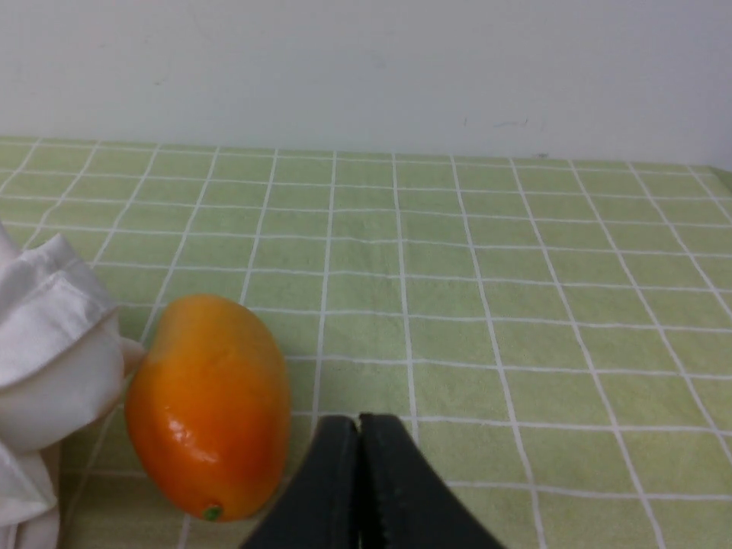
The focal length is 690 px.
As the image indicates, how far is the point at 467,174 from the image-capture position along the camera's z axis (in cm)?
58.5

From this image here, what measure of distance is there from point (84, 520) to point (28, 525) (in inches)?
1.21

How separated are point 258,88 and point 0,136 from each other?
9.23 inches

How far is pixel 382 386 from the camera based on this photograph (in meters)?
0.372

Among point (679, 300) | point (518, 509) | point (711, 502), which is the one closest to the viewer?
point (711, 502)

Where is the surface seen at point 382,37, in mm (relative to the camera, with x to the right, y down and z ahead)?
(12, -183, 539)

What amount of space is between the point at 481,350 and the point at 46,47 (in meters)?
0.415

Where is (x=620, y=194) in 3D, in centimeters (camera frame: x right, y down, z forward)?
(20.5, -6.5, 57.6)

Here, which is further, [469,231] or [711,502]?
[469,231]

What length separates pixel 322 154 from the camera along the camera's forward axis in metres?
0.600

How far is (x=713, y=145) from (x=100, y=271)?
508 mm

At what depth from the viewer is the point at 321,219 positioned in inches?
20.13

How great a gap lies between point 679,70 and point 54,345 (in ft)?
1.705

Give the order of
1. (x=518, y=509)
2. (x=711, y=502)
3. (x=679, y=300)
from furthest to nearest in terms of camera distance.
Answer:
(x=679, y=300), (x=518, y=509), (x=711, y=502)

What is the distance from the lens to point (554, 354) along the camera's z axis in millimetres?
406

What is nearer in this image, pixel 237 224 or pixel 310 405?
pixel 310 405

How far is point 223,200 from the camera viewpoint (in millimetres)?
527

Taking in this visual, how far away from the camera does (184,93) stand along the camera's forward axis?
1.868ft

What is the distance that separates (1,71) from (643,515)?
605 mm

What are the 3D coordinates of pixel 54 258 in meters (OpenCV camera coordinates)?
(-0.117, -0.006, 0.253)

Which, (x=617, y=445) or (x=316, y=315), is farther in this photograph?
(x=316, y=315)

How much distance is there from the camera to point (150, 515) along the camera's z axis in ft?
0.960

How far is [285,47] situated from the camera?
54.3cm
